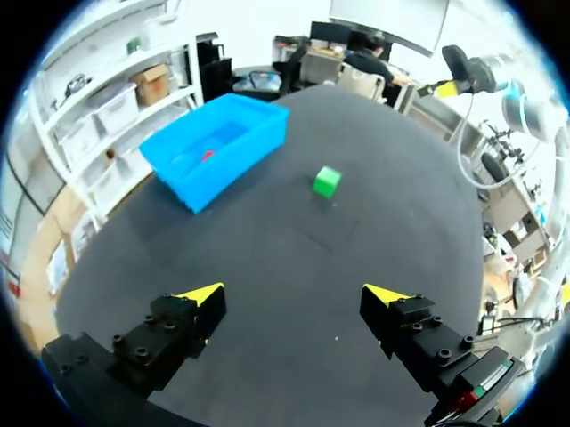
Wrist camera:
Which is the closer of the two, point <198, 230> or point <437, 173>?
For point <198, 230> versus point <437, 173>, closer to the camera is point <198, 230>.
How far is it from point <174, 160> over to point <324, 341>? (Unit: meters)
The direct distance between point <174, 160> and point <324, 341> works out to 0.383 m.
does point <160, 86> exceed 2 m in distance from the camera
nope
Estimate the distance between the camera and point <151, 141>. (Unit: meters)
In this image, the depth of point <151, 141> is roughly 0.241 m.
